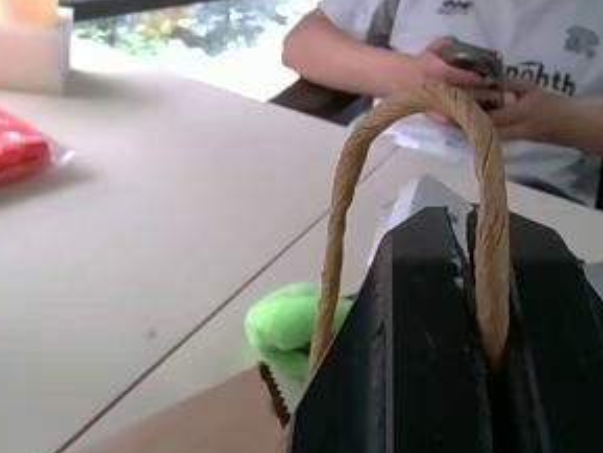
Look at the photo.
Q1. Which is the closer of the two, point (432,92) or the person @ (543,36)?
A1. Looks like point (432,92).

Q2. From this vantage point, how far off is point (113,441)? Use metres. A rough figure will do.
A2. It's 0.38 m away.

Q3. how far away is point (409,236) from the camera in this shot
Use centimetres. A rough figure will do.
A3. I'd estimate 8 cm.

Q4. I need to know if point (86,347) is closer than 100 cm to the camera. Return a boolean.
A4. True

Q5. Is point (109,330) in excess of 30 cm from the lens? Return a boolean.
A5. True

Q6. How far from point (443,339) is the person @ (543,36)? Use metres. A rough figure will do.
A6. About 1.03 m, straight-line.

